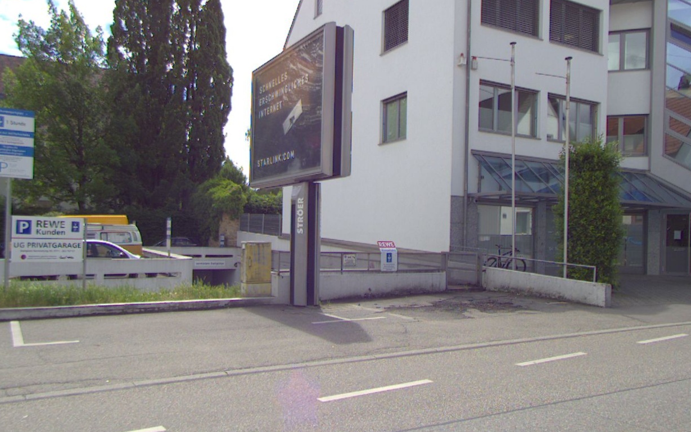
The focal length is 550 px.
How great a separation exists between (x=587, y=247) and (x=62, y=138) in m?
33.2

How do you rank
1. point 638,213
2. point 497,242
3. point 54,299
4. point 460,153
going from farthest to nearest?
point 638,213 → point 497,242 → point 460,153 → point 54,299

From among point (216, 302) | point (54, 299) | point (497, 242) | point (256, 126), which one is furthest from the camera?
point (497, 242)

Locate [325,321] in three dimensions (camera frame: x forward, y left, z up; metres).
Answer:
(9.12, 0.34, -1.68)

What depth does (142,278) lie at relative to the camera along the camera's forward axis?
17.6 m

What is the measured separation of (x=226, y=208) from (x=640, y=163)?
892 inches

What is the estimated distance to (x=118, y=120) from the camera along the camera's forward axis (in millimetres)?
37564

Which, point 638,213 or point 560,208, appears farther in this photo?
point 638,213

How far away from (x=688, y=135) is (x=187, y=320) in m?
20.3

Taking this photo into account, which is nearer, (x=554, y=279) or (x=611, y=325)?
(x=611, y=325)

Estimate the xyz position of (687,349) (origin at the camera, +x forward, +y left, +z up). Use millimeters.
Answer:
(7855, -4685, -1771)

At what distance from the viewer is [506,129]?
1864 centimetres

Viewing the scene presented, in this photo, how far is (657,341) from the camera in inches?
332

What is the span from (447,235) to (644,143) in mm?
10204

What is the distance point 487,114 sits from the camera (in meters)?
18.3

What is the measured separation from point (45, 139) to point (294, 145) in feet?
115

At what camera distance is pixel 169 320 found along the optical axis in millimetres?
8928

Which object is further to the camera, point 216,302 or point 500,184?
point 500,184

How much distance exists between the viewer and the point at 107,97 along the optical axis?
4067 cm

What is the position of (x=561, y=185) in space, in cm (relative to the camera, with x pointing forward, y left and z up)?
(1361, -516, 69)

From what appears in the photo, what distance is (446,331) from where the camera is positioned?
8636 millimetres

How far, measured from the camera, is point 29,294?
934 cm

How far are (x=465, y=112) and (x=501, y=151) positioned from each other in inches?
72.6
